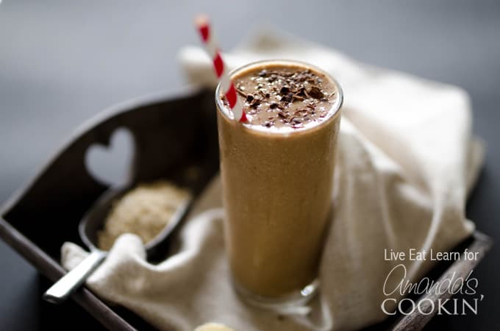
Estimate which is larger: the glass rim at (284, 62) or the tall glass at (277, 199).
The tall glass.
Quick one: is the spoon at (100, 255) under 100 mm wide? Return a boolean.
True
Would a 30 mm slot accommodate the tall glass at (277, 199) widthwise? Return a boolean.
False
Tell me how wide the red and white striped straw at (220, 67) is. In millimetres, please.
6 mm.
